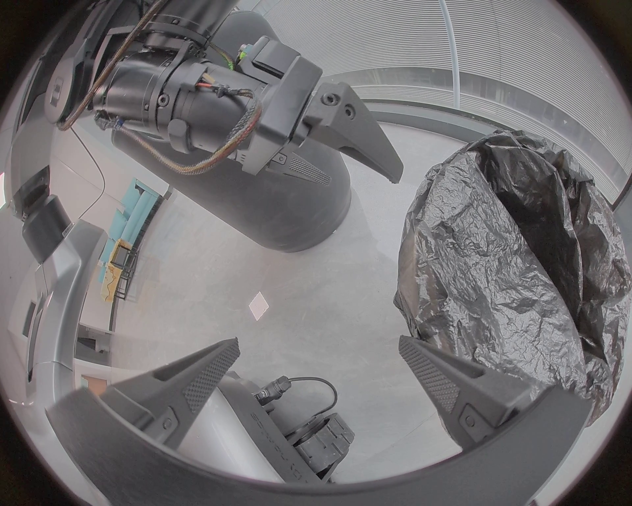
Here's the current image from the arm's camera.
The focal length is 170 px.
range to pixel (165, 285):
0.83 metres
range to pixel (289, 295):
0.40 metres
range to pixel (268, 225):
0.31 metres
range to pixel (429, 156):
0.38 metres
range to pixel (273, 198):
0.26 metres
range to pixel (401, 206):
0.36 metres
